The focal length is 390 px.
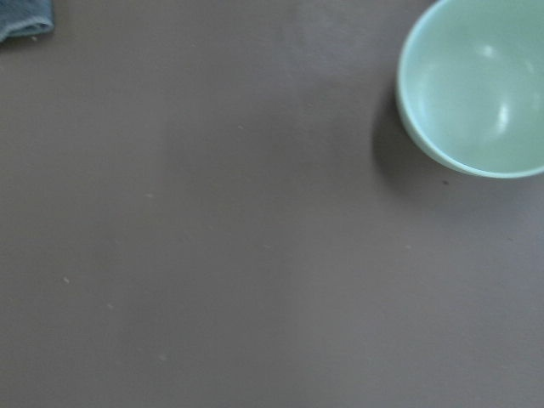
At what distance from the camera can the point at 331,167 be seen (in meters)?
0.32

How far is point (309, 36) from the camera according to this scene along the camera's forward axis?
324 millimetres

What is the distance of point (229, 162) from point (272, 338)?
14.3cm

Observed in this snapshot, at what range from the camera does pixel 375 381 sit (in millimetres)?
300

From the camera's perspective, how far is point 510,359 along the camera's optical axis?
0.30 m

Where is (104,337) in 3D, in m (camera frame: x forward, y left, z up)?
(0.311, 0.133, -0.106)

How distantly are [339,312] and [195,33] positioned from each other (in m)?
0.26

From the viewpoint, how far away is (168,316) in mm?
310

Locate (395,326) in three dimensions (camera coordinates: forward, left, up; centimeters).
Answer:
(30.3, -9.4, -9.6)

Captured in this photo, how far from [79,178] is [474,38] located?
32.9 centimetres

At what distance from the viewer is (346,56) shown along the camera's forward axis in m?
0.32

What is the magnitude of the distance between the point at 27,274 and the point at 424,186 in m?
0.33

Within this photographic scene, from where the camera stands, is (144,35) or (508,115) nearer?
(508,115)

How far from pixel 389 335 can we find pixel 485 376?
78mm

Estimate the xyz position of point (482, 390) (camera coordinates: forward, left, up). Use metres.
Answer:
(0.296, -0.158, -0.142)

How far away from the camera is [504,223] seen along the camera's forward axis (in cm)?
30.5

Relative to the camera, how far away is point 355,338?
0.30 meters

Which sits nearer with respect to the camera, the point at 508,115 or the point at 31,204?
the point at 508,115

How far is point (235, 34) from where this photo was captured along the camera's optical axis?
327mm

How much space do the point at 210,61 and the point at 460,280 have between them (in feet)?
0.87

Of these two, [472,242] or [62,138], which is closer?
[472,242]
